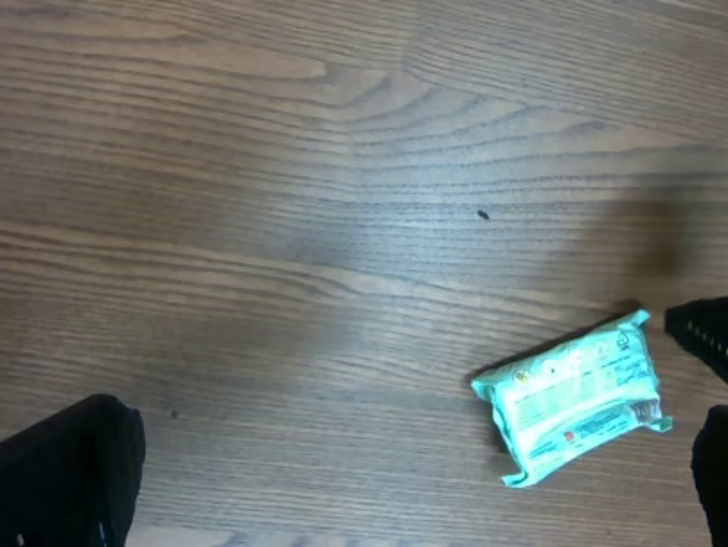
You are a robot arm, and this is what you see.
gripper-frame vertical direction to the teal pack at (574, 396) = down
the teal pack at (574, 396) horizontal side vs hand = right
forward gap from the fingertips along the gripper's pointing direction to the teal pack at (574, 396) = 21.0 cm
